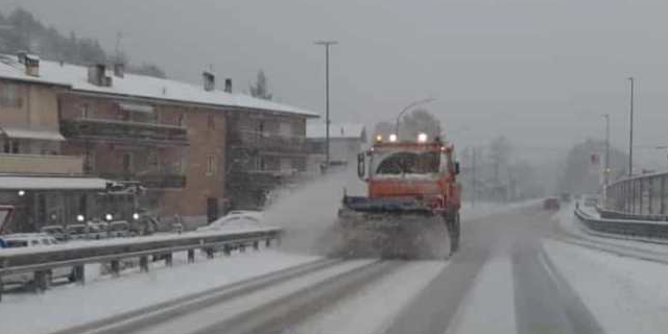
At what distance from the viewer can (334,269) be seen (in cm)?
2054

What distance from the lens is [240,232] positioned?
25.3 metres

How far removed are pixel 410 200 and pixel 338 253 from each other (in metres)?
2.45

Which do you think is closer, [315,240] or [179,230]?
[315,240]

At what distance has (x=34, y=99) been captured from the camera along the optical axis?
178 ft

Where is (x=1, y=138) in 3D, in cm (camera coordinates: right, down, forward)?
(-1815, -157, 5151)

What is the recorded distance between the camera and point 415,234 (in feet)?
78.9

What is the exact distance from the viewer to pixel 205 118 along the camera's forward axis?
7044 centimetres

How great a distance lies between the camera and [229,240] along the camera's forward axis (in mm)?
24372

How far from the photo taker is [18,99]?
53.3m

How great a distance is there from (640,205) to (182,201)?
32.4m

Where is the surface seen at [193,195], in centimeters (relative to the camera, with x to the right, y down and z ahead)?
(-1018, 208, 6847)

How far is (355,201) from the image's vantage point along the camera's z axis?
24585 mm

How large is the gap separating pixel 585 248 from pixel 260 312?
65.6 ft

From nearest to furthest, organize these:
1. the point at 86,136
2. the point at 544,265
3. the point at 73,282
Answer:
1. the point at 73,282
2. the point at 544,265
3. the point at 86,136

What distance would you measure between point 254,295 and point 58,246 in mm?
3458

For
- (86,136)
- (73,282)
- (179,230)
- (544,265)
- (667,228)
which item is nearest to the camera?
(73,282)

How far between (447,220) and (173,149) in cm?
4408

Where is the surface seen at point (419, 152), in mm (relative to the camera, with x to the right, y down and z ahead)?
(2318, -384, 25759)

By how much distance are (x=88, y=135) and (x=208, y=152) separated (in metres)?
13.5

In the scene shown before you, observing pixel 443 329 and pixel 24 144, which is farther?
pixel 24 144

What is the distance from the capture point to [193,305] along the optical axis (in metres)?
14.2

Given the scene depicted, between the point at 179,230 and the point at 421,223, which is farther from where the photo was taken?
the point at 179,230
